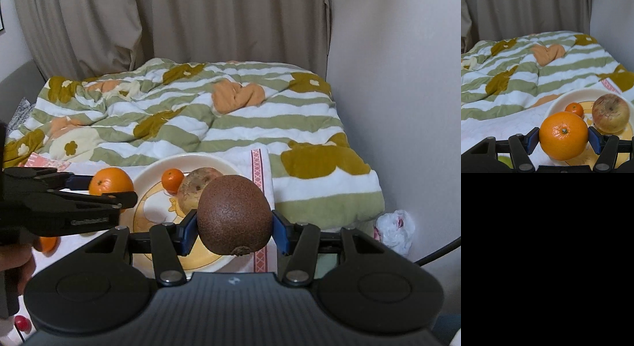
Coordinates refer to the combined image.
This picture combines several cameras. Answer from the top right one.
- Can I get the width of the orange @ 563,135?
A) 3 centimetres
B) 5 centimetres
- B
